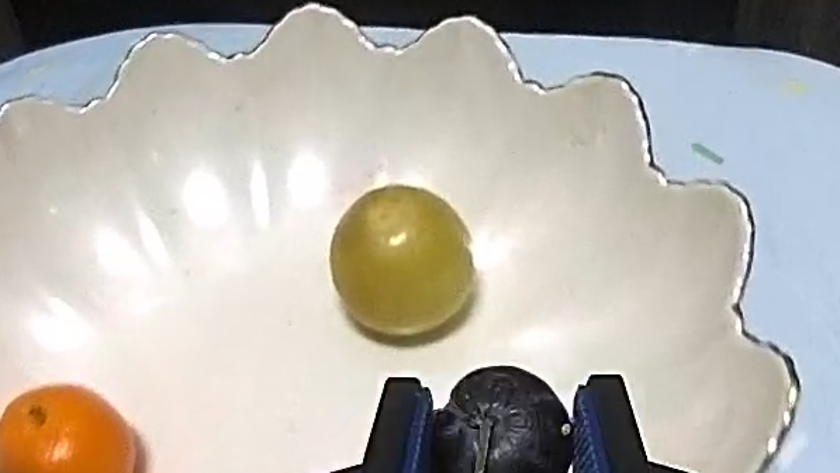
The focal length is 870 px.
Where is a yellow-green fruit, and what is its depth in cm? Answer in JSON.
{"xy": [398, 249], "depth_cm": 26.3}
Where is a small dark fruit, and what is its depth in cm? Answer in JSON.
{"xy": [500, 432], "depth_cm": 11.8}
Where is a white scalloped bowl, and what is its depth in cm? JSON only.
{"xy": [132, 242], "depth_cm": 30.1}
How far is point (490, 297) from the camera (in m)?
0.292
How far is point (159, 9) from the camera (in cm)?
63.8
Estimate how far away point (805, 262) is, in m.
0.304
